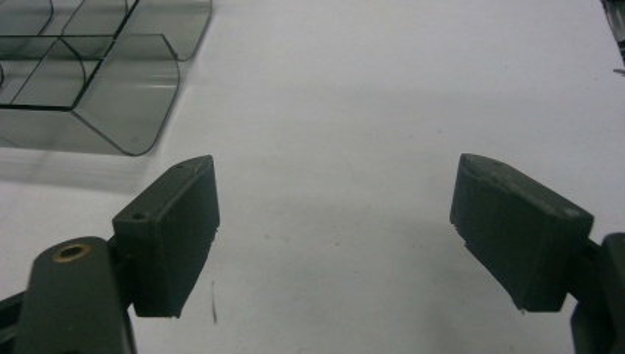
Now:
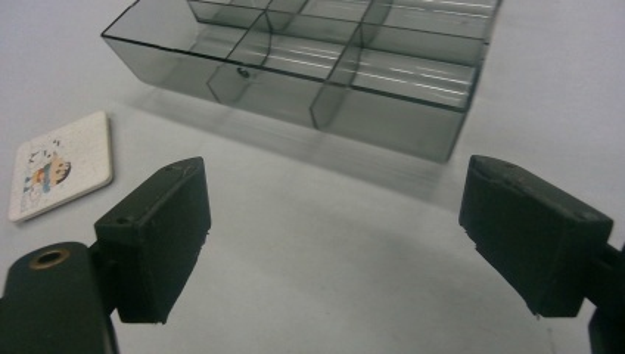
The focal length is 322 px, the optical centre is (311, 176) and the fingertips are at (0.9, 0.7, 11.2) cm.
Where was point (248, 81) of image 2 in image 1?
out of view
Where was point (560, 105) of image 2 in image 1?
[255, 79]
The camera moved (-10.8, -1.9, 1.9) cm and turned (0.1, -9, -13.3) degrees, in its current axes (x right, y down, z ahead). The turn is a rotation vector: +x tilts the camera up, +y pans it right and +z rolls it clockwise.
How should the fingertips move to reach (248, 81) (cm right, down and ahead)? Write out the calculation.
Same point in image 1: out of view, so can't triangulate
Depth by eye ≈ 14.1 cm
Right of the camera = (x − centre x) × depth ÷ focal length = (248 − 311) × 14.1 ÷ 322 = -2.8 cm
Down from the camera = (y − centre y) × depth ÷ focal length = (81 − 176) × 14.1 ÷ 322 = -4.2 cm
From the fingertips = (right, down, depth) − fingertips = (-2.8, -4.2, 14.1) − (0.9, 0.7, 11.2) = (-3.7, -4.9, 2.9) cm
If I closed now, would that point be between the fingertips? no
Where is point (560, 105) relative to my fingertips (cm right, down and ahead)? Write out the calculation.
Same point in image 1: (255, 79)
Lens distortion: small
With the camera's turn undone = (255, 79) rotated by (-0.1, 9, 13.3) degrees = (329, 76)
Disparity in x = 329 − 560 = -231 px
Pixels from centre = 329 − 311 = 18 px
Depth = (focal length × move right − pixels from centre × move ahead) ÷ disparity = (322 × (-10.8) − 18 × 1.9) ÷ (-231) = (-3477.6 − 34.2) ÷ (-231) = -3511.8 ÷ (-231) = 15.2 cm
Right of the camera ≈ 11.9 cm
Down from the camera ≈ -3.4 cm
From the fingertips = (right, down, depth) − fingertips = (11.9, -3.4, 15.2) − (0.9, 0.7, 11.2) = (11.0, -4.1, 4.0) cm
If I closed now, would that point be between the fingertips? no
